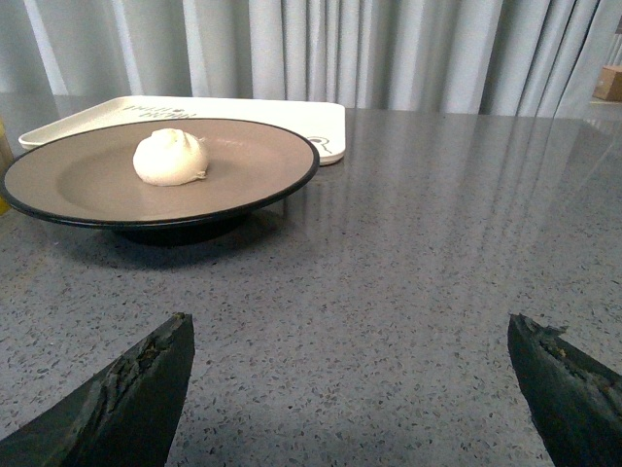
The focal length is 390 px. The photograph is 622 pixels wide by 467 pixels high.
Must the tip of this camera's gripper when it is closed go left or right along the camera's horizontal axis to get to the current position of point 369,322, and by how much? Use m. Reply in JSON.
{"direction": "right", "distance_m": 0.024}

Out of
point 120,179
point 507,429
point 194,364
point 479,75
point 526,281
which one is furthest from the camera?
point 479,75

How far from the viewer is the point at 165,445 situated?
0.086m

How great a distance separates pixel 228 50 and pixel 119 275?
54.3cm

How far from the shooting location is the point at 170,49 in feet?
2.246

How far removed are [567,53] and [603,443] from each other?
70.5 cm

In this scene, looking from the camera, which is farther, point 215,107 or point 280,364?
point 215,107

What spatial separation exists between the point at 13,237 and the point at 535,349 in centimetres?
32.8

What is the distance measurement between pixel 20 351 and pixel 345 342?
15.9 cm

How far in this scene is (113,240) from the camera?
27.4 cm

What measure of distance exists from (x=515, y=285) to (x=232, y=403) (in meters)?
0.184

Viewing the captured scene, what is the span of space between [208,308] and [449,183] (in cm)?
27.9

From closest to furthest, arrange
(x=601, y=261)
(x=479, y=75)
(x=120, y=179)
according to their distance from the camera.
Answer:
1. (x=601, y=261)
2. (x=120, y=179)
3. (x=479, y=75)

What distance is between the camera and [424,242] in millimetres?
286

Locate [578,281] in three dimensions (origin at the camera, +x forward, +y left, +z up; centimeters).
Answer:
(24.6, -17.2, -2.8)

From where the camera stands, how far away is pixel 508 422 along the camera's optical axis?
0.158m

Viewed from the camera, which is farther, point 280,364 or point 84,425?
point 280,364

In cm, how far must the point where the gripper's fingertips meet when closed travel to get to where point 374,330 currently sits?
10.9

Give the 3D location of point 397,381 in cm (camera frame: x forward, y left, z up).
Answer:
(17.5, -3.9, -6.5)

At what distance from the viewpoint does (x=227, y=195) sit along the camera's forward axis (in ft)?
0.926

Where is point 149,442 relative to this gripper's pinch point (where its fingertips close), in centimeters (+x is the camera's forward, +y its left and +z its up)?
(-2.2, 4.1, -1.9)

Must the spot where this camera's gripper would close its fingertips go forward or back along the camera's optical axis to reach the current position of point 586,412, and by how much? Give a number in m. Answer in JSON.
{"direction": "back", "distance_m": 0.027}

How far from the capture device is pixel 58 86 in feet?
2.339

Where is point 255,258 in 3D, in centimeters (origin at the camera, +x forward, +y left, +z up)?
(26.1, 3.8, -1.3)

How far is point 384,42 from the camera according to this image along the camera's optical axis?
2.101 ft

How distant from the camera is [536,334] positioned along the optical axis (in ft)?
0.290

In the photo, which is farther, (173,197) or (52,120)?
(52,120)
